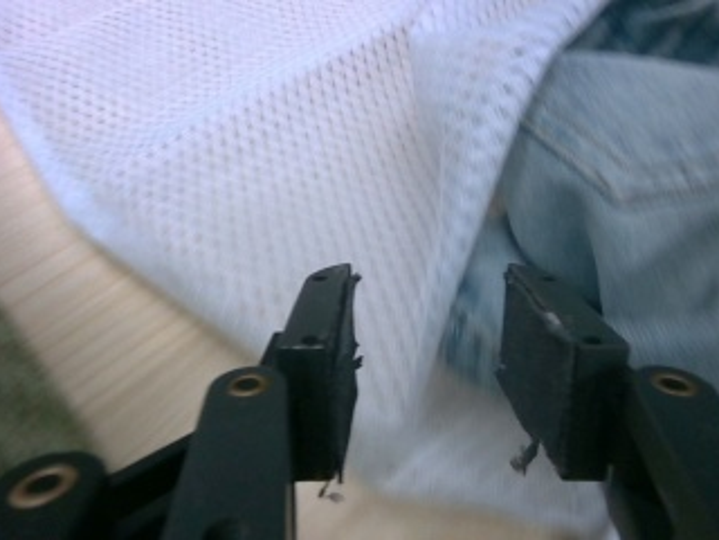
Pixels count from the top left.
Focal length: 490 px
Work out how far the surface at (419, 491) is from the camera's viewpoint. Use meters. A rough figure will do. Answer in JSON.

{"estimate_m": 0.15}

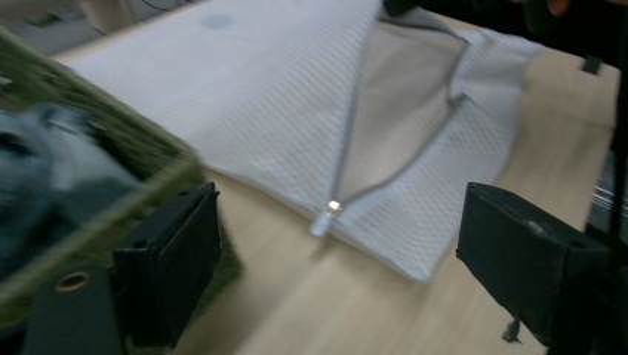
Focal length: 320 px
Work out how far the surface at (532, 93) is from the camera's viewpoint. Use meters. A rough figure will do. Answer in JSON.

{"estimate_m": 0.39}

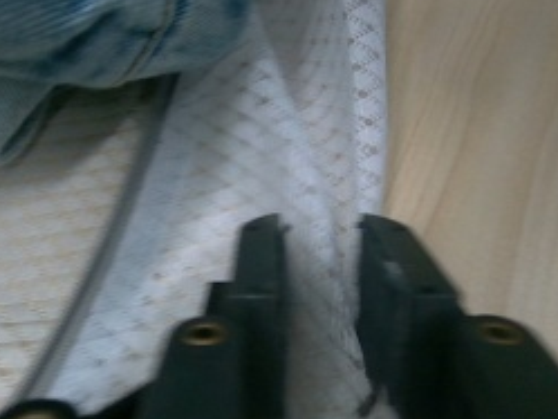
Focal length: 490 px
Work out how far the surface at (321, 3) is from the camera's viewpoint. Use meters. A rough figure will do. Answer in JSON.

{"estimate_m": 0.14}

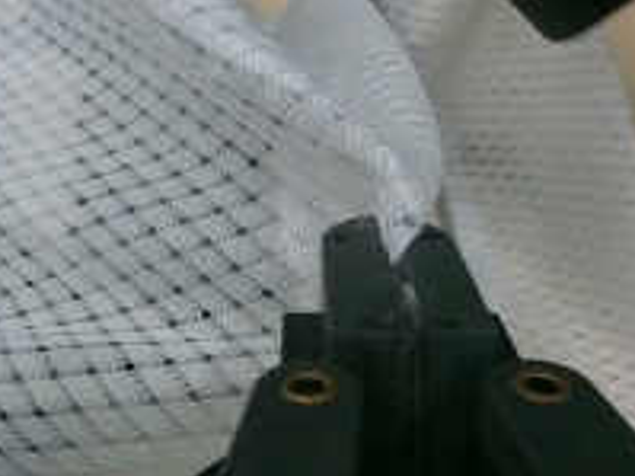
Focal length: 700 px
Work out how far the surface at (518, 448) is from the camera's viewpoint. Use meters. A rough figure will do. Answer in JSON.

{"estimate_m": 0.06}

